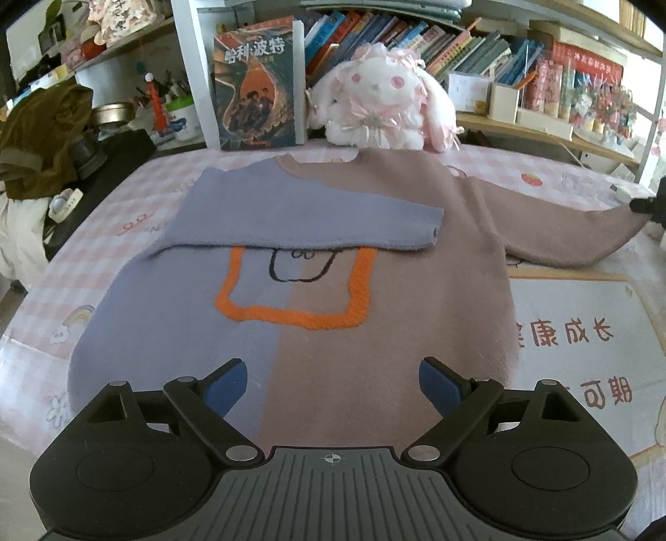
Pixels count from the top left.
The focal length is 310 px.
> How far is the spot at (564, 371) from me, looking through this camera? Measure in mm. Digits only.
188
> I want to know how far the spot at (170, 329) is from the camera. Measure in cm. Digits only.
23.7
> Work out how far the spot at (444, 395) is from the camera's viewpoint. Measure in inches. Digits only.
4.1
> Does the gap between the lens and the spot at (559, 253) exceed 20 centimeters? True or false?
true
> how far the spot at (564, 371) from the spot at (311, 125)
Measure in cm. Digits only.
48.5
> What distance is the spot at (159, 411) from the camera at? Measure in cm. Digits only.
8.0
